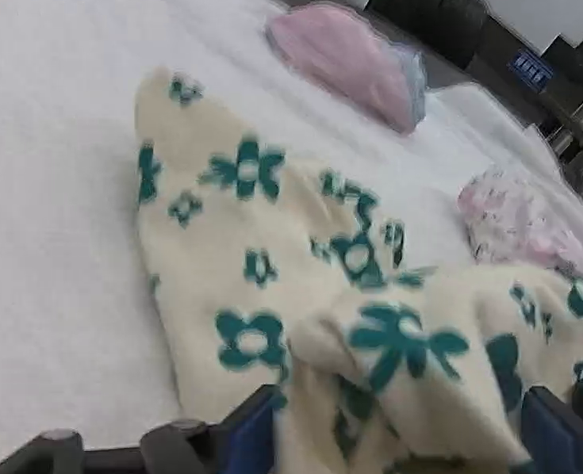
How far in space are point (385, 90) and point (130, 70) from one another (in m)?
0.288

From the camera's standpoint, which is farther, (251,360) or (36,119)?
(36,119)

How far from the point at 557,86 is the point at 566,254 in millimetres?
2857

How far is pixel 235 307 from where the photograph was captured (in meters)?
0.201

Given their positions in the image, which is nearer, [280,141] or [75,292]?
[75,292]

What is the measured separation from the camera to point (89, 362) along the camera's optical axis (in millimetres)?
176

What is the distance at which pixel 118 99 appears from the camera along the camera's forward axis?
306 millimetres

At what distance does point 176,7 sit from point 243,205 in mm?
309

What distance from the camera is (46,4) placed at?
331 mm

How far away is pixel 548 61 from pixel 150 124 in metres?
3.534

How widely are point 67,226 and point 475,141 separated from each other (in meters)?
0.646

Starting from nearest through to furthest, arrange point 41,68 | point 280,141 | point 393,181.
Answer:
1. point 41,68
2. point 280,141
3. point 393,181

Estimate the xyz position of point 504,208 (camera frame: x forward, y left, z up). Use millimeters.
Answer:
(438, -164, 23)

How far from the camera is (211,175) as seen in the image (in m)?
0.231

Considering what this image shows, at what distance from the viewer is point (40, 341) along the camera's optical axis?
0.170m

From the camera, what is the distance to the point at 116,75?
32.5 cm

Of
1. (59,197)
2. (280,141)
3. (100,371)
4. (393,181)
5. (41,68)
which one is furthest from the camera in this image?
(393,181)

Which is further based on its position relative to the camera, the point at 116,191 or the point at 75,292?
the point at 116,191

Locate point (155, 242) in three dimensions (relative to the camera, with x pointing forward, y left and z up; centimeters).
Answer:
(21.6, 5.1, -0.2)

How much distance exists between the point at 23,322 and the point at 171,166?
0.090m

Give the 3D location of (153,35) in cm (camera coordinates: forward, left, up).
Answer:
(39.9, 10.3, 14.3)

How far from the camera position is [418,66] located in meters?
0.580

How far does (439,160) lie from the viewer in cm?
59.1
